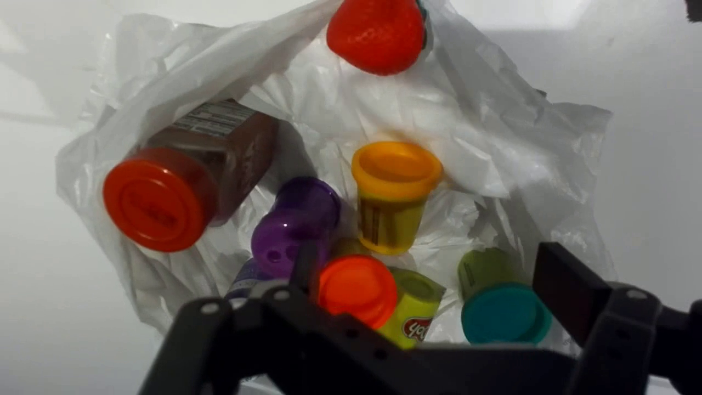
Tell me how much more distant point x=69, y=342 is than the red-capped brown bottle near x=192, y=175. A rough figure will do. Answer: 0.24 metres
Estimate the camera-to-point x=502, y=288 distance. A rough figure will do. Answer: 0.23 metres
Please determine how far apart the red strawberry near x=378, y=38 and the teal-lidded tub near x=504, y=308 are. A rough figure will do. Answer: 0.17 metres
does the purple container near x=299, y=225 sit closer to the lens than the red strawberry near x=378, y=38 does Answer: no
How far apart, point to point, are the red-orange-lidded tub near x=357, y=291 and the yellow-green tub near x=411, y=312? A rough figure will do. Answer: 0.06 metres
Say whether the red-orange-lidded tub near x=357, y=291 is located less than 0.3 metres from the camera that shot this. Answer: yes
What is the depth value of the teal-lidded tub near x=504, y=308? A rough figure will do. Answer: 0.24 metres
